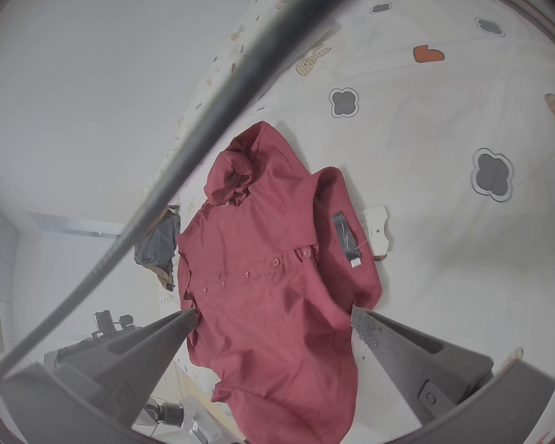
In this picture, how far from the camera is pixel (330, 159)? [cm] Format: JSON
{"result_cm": 21.9}
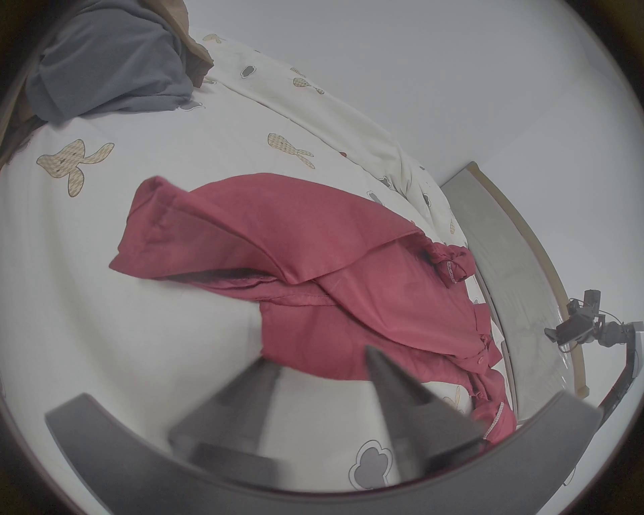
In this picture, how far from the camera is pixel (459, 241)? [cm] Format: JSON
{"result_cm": 49.9}
